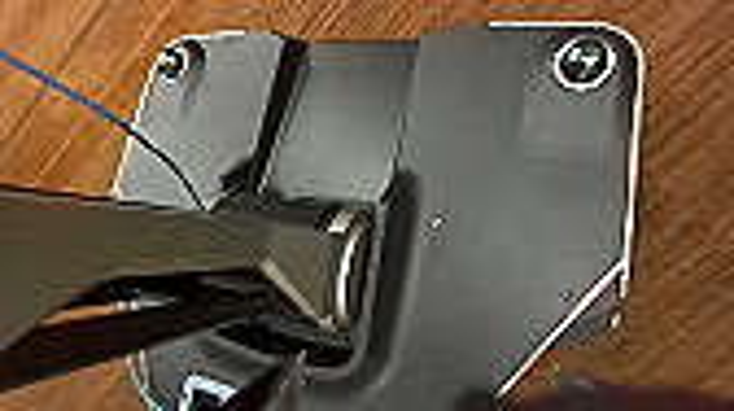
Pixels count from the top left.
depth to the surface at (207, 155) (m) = 0.527
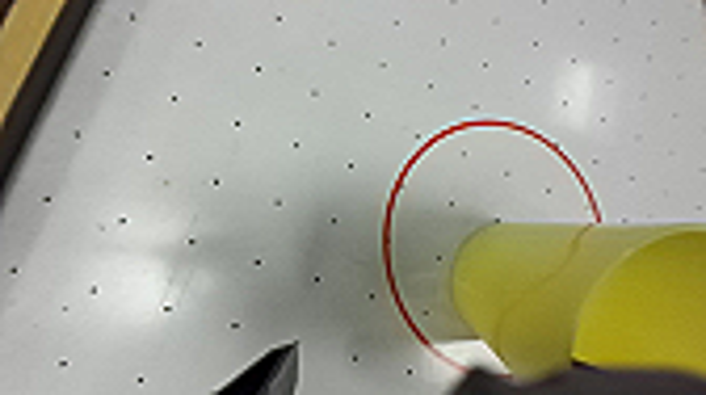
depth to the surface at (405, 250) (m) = 0.178
